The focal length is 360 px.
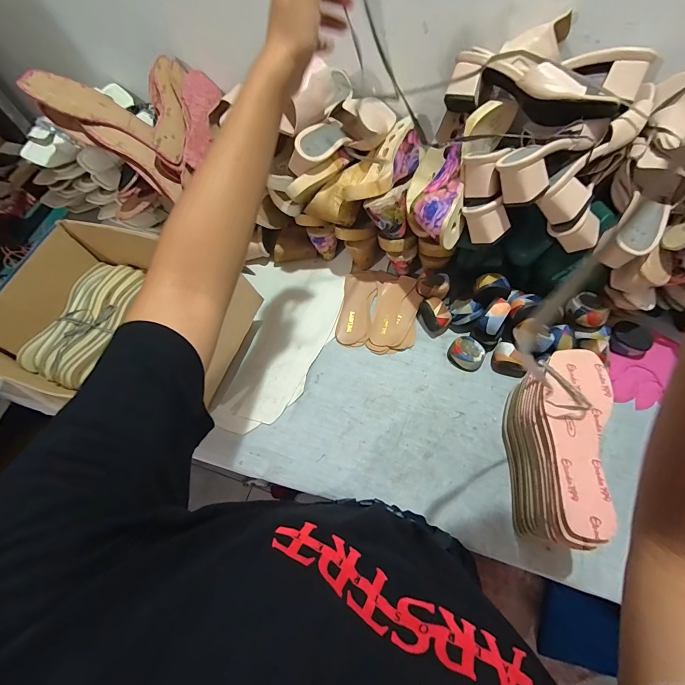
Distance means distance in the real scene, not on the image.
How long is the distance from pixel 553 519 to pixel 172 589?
0.429 metres

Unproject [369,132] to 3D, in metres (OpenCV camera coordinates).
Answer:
(0.046, -0.351, 0.595)

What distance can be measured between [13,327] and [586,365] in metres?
0.908

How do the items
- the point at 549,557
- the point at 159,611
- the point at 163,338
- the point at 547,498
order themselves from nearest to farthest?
the point at 159,611
the point at 163,338
the point at 547,498
the point at 549,557

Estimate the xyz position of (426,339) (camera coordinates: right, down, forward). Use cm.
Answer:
(16.2, -0.6, 68.6)

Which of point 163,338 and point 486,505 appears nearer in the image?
point 163,338

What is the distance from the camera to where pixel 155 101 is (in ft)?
2.178

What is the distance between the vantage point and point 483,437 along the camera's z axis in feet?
1.946

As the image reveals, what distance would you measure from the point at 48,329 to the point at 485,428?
0.782 m

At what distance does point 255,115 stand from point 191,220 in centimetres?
10.7

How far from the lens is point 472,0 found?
507 millimetres

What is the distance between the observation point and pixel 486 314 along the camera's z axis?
631mm

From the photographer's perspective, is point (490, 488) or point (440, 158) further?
point (440, 158)

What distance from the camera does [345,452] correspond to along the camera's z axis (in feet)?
1.943

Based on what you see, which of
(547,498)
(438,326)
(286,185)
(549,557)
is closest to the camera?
(547,498)

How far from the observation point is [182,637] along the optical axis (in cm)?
16.5

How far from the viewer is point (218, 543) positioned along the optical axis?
0.205 m

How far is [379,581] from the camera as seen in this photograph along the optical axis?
22.1 cm

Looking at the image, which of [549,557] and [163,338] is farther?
[549,557]

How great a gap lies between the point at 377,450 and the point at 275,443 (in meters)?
0.173

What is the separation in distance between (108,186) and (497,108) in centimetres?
76.1

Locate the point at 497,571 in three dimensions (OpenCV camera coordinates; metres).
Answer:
(0.439, 0.648, 1.006)

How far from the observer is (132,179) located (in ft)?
2.246
